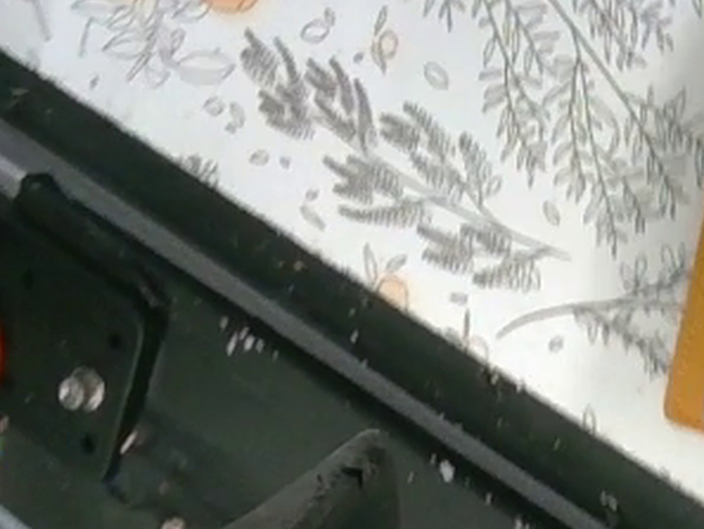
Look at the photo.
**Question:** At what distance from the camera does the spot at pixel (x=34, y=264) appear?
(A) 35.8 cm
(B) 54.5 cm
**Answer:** A

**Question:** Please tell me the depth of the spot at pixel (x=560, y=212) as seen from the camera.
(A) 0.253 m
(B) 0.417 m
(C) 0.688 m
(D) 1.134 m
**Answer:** A

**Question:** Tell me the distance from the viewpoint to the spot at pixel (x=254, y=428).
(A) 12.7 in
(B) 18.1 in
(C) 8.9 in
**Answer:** A

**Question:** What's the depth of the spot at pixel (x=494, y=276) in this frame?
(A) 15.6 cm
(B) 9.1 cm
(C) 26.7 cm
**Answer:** C

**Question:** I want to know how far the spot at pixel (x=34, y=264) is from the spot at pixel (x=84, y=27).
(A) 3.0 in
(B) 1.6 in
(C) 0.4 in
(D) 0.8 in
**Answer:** A

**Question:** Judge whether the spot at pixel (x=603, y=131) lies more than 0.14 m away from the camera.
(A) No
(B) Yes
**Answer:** B

